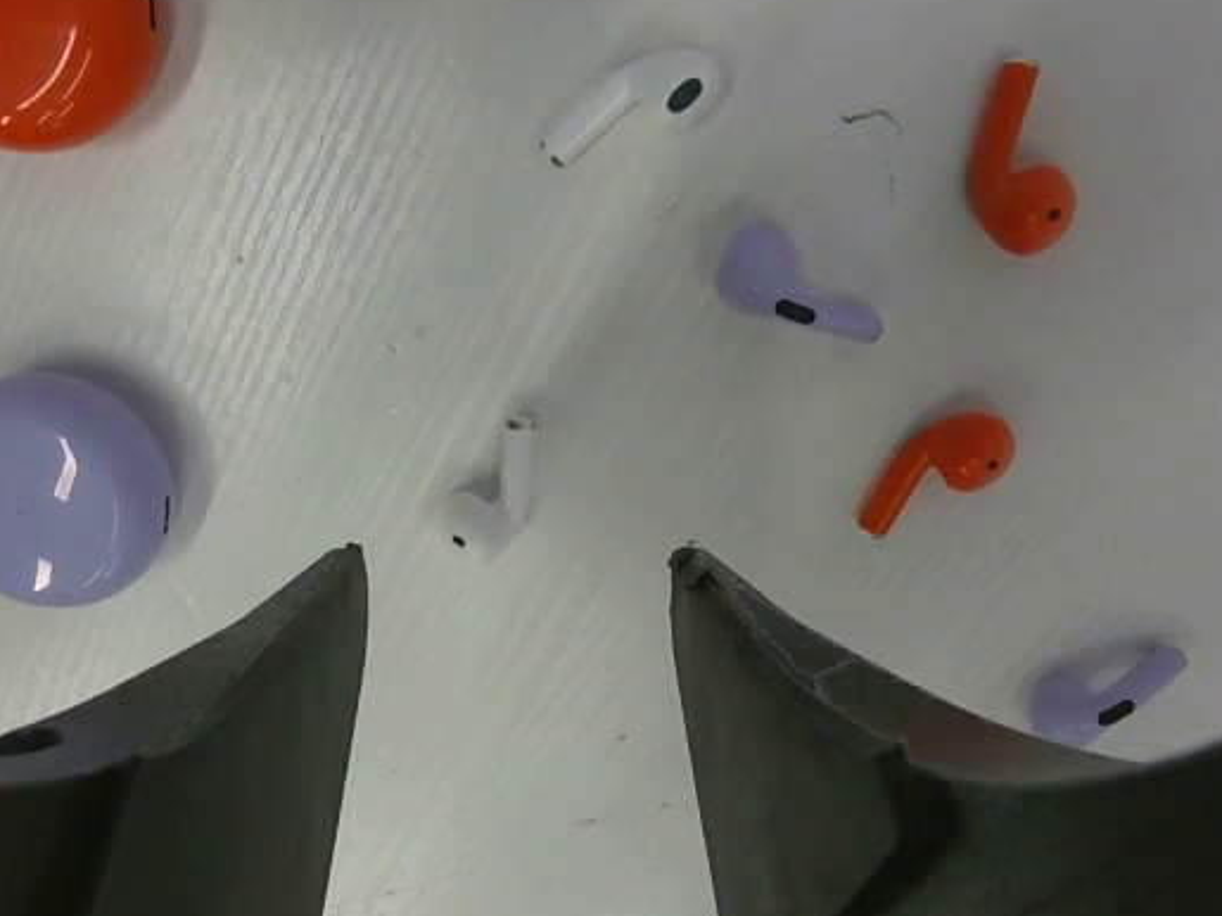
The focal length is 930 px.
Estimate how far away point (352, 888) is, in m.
0.229
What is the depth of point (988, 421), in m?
0.173
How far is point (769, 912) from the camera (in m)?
0.090
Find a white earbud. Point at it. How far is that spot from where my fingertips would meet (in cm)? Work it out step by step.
Where the fingertips would meet: at (517, 566), depth: about 14.9 cm
White earbud: at (679, 84), depth: about 15.0 cm
Forward = object depth - fingertip depth = 15.0 - 14.9 = 0.1 cm
Right of the fingertips: about 2.6 cm
Down from the fingertips: about -7.8 cm
Total distance = sqrt(forward^2 + right^2 + down^2) = sqrt(0.1^2 + 2.6^2 + (-7.8)^2) = 8.2 cm
